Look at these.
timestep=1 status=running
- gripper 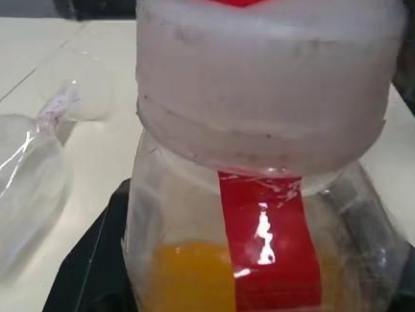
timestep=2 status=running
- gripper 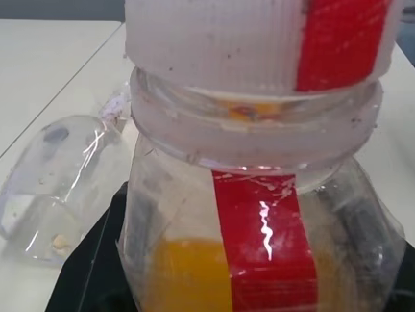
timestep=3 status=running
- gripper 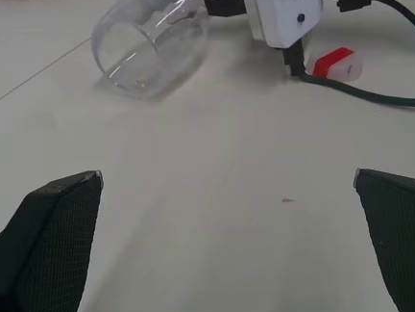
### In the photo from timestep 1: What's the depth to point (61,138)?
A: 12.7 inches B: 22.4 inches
A

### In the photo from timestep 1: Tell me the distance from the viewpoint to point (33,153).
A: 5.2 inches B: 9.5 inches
B

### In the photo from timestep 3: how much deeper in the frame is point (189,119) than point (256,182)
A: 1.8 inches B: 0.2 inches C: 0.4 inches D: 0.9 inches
A

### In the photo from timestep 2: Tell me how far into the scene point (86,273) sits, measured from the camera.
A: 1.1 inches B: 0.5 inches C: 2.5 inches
C

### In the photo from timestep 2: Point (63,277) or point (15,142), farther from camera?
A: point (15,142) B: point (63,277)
A

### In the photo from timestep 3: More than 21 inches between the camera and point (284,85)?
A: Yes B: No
B

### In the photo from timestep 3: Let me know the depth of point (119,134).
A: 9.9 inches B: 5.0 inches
A

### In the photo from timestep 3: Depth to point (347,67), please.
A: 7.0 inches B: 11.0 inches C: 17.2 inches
B

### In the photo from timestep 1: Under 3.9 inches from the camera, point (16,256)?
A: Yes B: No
B

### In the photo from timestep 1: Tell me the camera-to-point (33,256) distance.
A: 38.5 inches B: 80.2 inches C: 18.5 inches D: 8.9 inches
D

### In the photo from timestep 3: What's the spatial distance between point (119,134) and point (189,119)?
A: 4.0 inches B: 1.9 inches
B

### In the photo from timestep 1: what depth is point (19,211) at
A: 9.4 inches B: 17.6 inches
A

